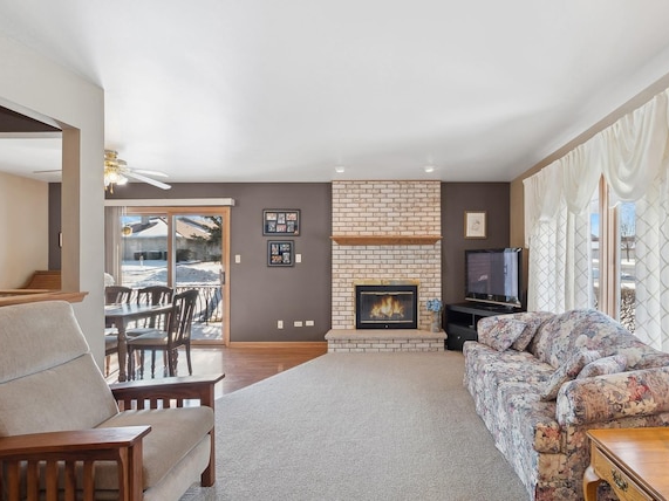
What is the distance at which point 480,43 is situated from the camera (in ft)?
7.22

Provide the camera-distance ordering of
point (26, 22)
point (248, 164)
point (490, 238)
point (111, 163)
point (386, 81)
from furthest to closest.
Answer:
point (490, 238) → point (248, 164) → point (111, 163) → point (386, 81) → point (26, 22)

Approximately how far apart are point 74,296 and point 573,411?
8.96 feet

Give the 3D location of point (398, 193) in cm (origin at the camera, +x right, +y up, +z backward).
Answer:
(92, 82, -590)

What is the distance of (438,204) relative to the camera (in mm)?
5894

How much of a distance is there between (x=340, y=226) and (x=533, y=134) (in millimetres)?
2779

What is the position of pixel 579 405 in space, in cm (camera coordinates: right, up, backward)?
(113, -72, -192)

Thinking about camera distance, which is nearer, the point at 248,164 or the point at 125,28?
the point at 125,28

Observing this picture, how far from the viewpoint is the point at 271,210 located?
6.05m

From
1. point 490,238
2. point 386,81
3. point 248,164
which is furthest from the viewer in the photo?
point 490,238

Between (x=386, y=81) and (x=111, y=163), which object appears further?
(x=111, y=163)

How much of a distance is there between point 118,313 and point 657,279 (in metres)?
4.12

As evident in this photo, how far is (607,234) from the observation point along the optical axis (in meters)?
3.45

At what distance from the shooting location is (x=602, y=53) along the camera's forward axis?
92.0 inches

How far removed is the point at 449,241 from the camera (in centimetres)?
609

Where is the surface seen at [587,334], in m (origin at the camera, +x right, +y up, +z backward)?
(1.73, -0.57, -2.83)

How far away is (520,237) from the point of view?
5.49 m

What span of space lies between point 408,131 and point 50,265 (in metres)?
5.71

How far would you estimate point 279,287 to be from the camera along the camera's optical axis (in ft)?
19.8

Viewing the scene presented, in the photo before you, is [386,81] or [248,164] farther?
[248,164]

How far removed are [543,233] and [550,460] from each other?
299cm

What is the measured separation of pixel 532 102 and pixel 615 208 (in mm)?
1150

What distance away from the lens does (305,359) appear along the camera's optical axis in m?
5.22
